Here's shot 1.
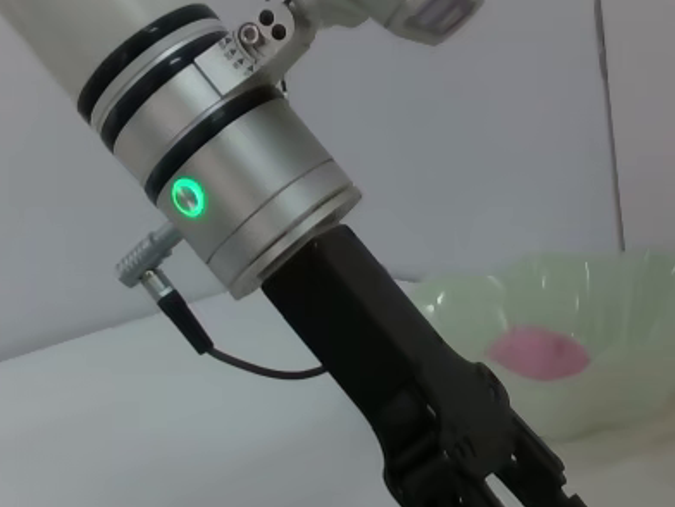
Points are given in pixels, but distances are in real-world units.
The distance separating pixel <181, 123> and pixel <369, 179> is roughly 61.3 cm.
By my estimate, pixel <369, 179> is 94.2 cm from the camera.
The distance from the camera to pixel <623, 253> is 65.8 cm.
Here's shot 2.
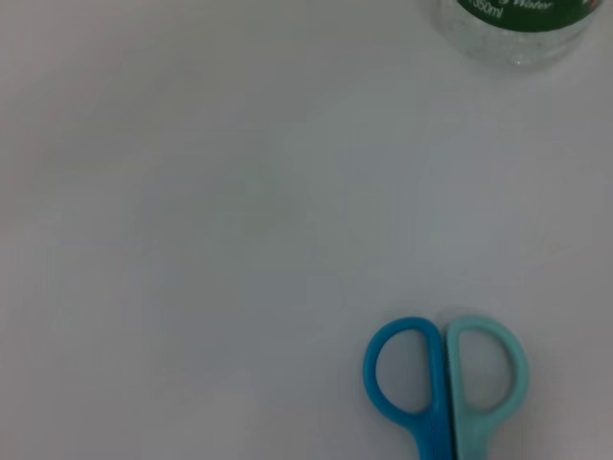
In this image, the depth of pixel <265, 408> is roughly 19.5 cm.
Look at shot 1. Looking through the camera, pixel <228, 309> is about 94.9 cm away.
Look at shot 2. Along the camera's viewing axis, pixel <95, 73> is 23.5 cm out.
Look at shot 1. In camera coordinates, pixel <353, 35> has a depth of 90.4 cm.
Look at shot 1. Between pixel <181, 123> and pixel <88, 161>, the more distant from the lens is pixel <88, 161>.
